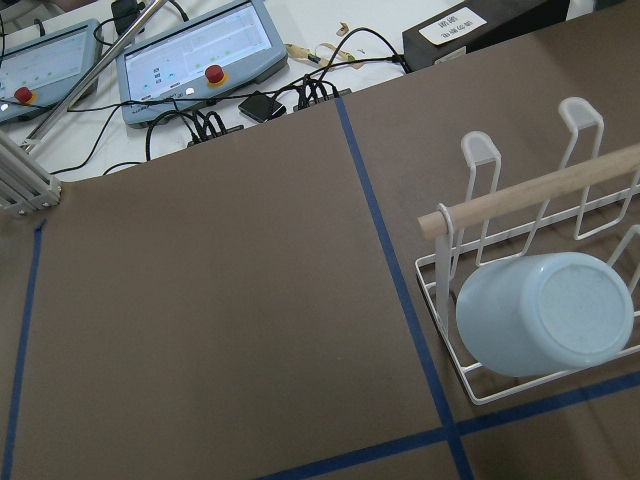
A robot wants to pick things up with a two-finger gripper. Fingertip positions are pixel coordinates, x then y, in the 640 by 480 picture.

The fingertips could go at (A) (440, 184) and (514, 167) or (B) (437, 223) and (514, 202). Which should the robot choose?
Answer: A

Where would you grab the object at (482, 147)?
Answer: [[446, 185], [507, 169]]

